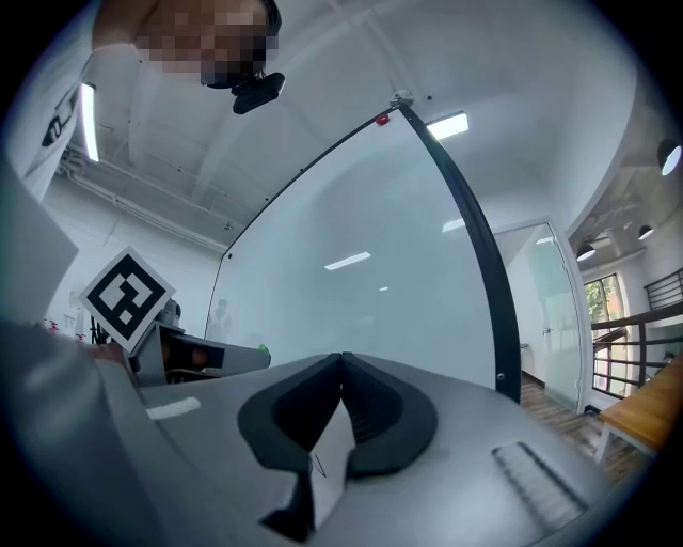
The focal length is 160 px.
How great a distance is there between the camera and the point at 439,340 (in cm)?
11.3

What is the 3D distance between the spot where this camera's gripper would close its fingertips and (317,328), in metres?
0.099

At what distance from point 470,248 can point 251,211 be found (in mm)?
3911

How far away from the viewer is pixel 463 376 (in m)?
0.092

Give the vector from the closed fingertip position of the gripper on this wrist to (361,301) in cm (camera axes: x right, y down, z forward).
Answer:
(2.8, -2.1, 6.5)

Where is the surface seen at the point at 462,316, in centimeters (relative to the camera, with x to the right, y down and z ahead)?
(9.5, 3.5, 10.7)

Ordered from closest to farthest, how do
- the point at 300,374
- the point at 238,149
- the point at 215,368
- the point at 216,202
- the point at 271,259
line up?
1. the point at 300,374
2. the point at 215,368
3. the point at 271,259
4. the point at 238,149
5. the point at 216,202

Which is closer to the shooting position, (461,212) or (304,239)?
(461,212)

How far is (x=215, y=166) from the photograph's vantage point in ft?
6.730

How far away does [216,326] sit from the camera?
0.587m

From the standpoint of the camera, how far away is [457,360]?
0.099 metres

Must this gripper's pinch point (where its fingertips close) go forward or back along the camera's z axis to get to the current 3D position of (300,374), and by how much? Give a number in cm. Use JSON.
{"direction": "back", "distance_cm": 3.6}

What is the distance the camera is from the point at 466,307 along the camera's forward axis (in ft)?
0.350

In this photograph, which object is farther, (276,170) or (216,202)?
(216,202)

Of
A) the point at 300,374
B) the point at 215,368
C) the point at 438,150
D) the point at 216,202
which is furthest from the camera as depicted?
the point at 216,202

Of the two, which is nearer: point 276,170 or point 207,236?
point 276,170

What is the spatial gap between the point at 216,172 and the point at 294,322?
11.258 ft

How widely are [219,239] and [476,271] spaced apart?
4250 millimetres

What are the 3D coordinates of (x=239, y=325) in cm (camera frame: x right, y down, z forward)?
(-27.9, 14.6, 38.7)

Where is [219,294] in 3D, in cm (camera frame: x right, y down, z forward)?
(-60.7, 11.0, 68.5)

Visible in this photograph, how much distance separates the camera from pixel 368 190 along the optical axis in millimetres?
214

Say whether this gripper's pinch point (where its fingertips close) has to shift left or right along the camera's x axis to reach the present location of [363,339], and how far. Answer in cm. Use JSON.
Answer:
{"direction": "right", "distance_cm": 2.9}

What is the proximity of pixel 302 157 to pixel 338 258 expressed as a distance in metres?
2.707

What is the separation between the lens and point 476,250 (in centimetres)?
11.1

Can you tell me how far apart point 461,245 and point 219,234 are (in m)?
4.239

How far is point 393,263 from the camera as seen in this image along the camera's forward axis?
0.160 metres

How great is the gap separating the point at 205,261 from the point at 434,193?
4.217 m
